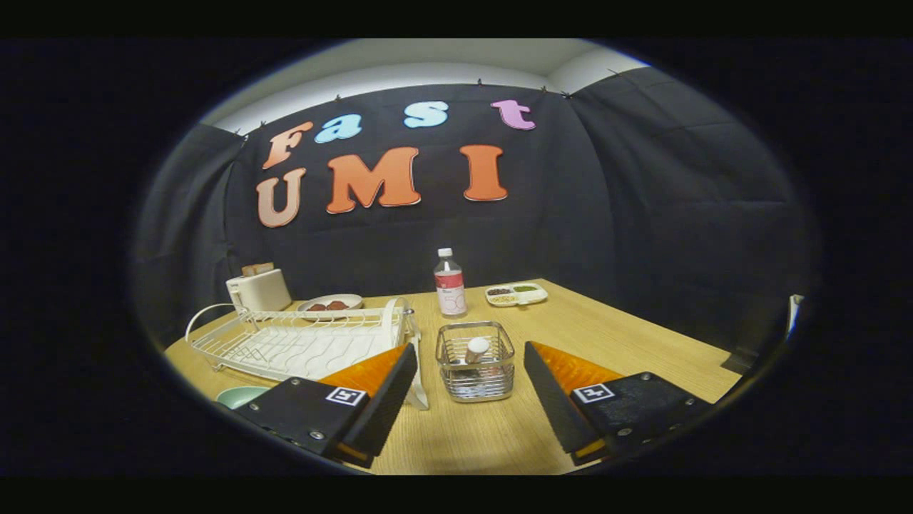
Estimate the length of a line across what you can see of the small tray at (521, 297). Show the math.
Real size ~ 16.2 cm
Edge pixels: (485, 297), (545, 291)
Apparent size = sqrt((545 - 485)**2 + (297 - 291)**2) = 60 px
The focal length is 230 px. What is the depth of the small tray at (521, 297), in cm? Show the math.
Distance from the camera = focal length * real size / apparent size = 230 * 16.2 / 60 = 62.1 cm
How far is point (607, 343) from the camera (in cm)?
32.9
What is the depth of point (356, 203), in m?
0.72
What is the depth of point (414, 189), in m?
0.74
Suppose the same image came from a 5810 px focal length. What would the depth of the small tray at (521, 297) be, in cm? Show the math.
Distance from the camera = focal length * real size / apparent size = 5810 * 16.2 / 60 = 1568.7 cm
